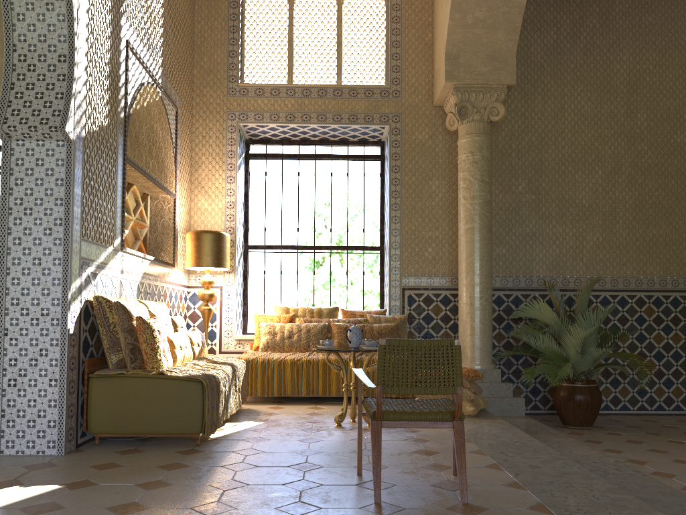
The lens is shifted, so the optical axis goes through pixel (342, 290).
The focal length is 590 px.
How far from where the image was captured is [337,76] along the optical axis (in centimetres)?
1135

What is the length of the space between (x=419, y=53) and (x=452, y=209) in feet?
9.85

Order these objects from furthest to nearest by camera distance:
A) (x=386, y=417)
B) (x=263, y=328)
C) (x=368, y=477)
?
(x=263, y=328) → (x=368, y=477) → (x=386, y=417)

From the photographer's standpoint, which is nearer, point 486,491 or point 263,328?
point 486,491

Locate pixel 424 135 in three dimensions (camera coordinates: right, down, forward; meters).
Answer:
(1.52, -2.90, 11.08)

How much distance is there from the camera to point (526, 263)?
36.1ft

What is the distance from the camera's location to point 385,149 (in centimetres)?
1180

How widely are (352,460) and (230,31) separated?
8.72m

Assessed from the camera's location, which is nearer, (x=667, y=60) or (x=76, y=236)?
(x=76, y=236)

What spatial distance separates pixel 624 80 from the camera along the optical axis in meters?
11.2

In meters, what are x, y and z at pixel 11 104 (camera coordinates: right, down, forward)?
(-3.27, -1.83, 5.84)

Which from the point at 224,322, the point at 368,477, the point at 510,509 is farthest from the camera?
the point at 224,322

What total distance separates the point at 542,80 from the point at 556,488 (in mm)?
8717

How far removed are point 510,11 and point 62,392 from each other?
865 cm

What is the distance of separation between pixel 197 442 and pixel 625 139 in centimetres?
951

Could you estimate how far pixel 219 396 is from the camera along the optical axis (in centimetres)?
670

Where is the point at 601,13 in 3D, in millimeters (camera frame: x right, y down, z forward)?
(4917, -5254, 11265)

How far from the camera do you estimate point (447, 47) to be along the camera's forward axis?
32.7 feet

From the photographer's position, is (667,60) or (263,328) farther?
(667,60)

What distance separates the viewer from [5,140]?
19.2 ft

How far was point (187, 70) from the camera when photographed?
35.0 ft

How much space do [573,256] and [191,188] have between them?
718 centimetres

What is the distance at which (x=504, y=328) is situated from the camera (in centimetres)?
1093
